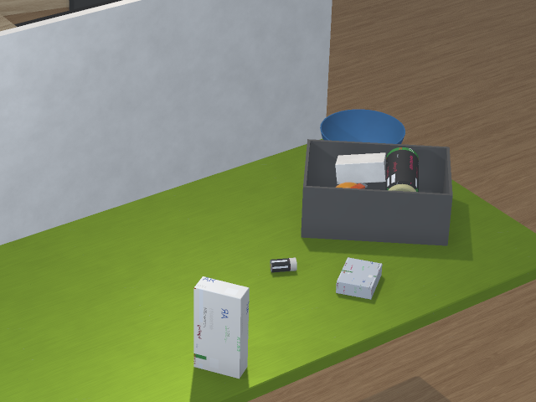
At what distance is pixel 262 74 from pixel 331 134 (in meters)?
0.225

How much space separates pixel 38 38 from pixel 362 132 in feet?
2.589

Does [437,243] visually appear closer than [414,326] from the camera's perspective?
No

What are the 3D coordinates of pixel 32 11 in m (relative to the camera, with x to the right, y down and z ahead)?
(-0.879, -0.707, 5.833)

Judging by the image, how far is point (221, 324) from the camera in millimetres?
2751

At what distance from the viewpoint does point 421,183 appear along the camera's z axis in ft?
10.973

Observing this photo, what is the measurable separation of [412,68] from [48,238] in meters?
2.579

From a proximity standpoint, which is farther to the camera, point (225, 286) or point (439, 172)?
point (439, 172)

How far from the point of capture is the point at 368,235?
3.192 m

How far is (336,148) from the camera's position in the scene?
130.47 inches

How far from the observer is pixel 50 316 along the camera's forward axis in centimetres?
294.7

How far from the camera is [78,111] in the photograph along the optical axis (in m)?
3.329

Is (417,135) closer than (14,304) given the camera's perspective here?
No

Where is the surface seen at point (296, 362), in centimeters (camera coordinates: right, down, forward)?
(5.1, 29.3, 284.4)

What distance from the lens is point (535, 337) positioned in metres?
4.154

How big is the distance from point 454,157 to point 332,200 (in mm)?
1878

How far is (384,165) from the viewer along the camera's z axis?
324.6 cm
